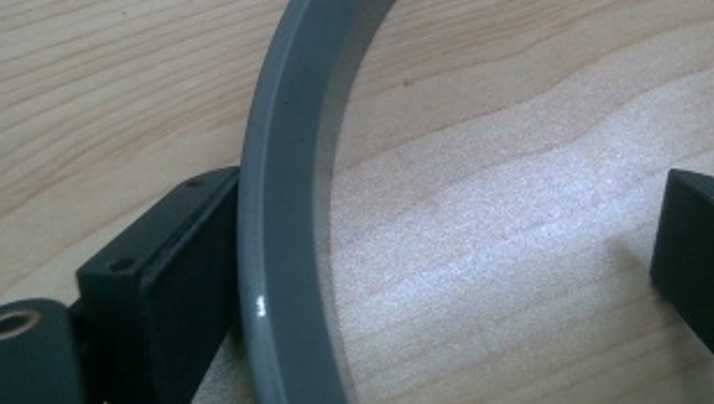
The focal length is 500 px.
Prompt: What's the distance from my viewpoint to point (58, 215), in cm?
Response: approx. 11.6cm

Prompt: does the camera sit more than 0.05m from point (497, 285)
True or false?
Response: true

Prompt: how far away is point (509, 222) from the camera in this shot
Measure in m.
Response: approx. 0.106m

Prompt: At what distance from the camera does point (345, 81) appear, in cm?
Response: approx. 11.3cm

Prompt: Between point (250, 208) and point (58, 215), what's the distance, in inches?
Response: approx. 2.3in

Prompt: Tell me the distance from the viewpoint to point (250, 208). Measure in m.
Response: approx. 0.083m

